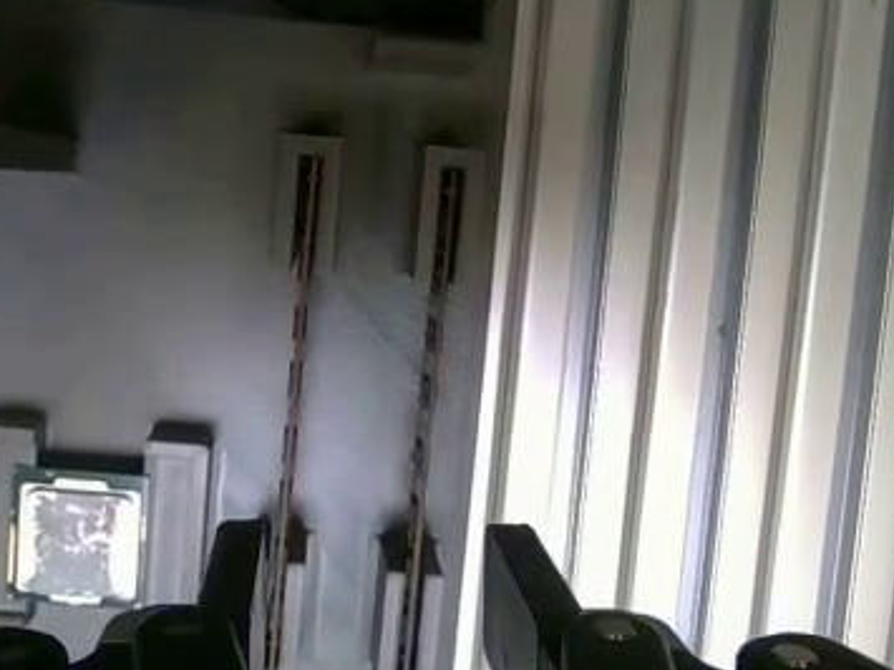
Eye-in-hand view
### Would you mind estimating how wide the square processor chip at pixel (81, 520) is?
About 3.5 centimeters

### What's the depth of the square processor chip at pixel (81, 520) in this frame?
About 26.7 centimeters

